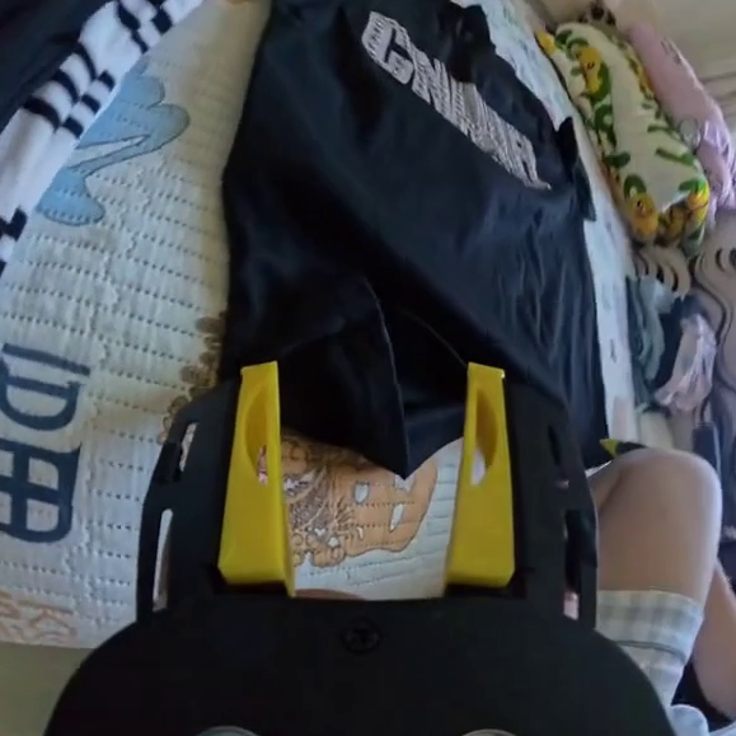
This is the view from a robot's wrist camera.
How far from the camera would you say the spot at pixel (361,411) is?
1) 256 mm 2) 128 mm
1
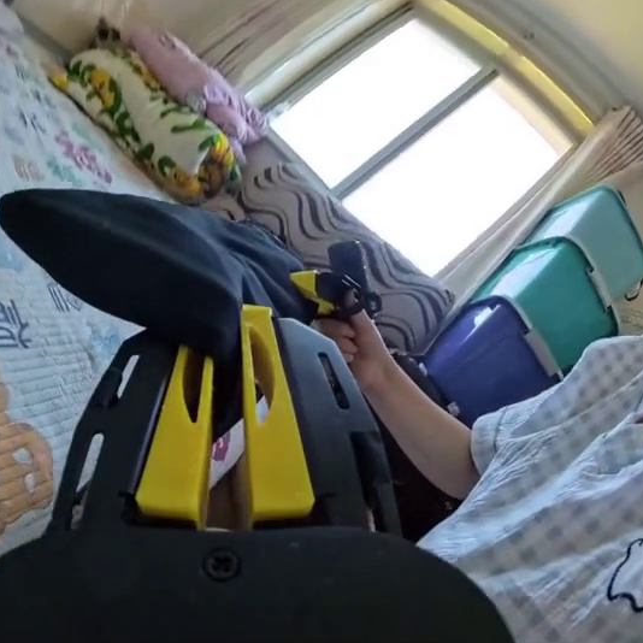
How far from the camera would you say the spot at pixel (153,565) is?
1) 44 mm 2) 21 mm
1
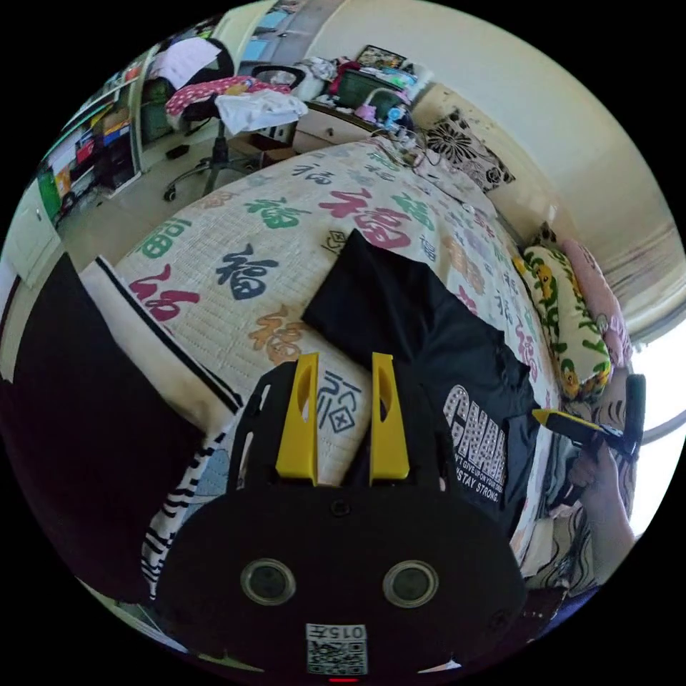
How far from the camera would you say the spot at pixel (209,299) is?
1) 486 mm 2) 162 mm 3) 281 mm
3
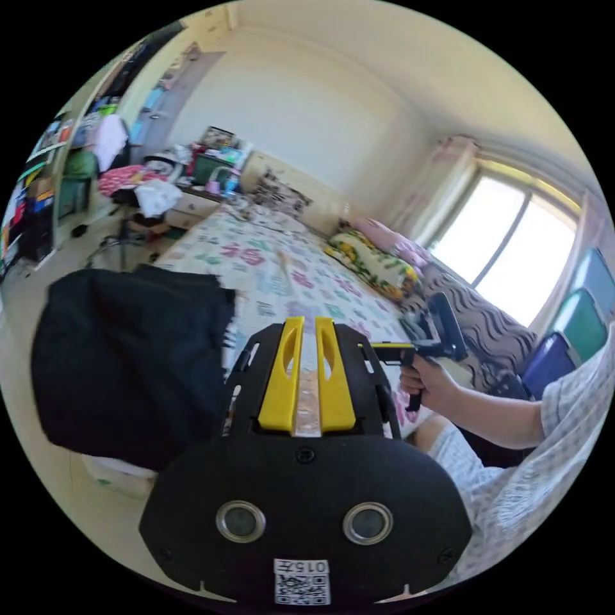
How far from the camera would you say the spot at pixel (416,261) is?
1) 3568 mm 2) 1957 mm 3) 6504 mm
2
